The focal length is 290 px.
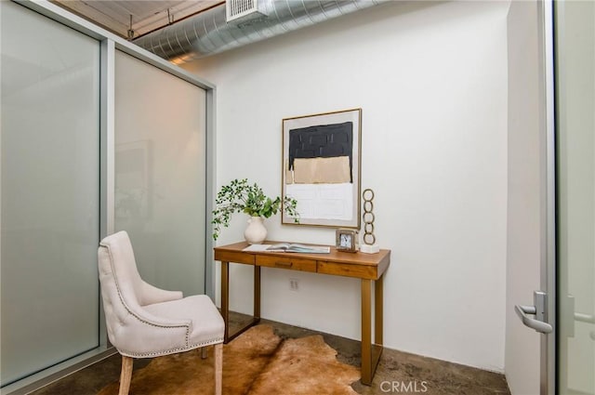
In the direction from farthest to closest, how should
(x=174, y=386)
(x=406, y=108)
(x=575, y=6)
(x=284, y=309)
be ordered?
(x=284, y=309), (x=406, y=108), (x=174, y=386), (x=575, y=6)

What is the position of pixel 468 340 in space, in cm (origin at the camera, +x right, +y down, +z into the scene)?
(120, 101, 203)

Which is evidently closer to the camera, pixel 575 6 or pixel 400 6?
pixel 575 6

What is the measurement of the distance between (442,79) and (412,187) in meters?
0.82

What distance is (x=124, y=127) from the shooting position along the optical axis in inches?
89.2

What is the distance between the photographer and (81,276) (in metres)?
2.02

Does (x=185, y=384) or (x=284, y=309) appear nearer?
(x=185, y=384)

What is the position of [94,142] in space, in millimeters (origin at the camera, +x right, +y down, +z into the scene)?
(-1469, -397, 2094)

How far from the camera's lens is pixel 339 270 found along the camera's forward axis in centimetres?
194

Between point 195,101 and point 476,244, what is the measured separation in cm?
279

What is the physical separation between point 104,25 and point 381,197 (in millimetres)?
3271

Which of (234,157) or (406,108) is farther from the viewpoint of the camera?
(234,157)

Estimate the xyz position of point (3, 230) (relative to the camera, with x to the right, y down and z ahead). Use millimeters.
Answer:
(-1694, 187, 1667)

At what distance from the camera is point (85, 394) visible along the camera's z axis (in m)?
1.70

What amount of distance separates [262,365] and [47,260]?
5.12ft

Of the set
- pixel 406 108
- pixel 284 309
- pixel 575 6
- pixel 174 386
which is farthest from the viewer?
pixel 284 309

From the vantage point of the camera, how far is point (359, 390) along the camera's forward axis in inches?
68.9

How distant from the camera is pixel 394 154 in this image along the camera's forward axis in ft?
7.47

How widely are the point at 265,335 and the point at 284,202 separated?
1163 millimetres

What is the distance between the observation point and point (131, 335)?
153 cm

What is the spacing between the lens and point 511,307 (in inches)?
70.7

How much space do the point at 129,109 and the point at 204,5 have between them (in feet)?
4.20

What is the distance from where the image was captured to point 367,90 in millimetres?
2375
